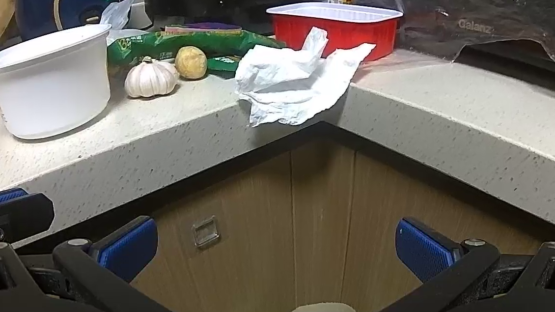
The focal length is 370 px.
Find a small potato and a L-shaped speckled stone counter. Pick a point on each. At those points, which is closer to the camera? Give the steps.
Small potato: pixel (190, 62), depth ~ 38.9 cm
L-shaped speckled stone counter: pixel (466, 114), depth ~ 29.0 cm
Comparison: 29.0 < 38.9
Closer: L-shaped speckled stone counter
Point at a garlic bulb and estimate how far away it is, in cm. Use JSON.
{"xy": [149, 80], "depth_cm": 34.6}
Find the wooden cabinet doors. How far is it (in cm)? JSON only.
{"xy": [270, 217], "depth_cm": 43.2}
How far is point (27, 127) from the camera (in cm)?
27.2
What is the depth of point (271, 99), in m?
0.34
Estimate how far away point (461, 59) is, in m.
0.44
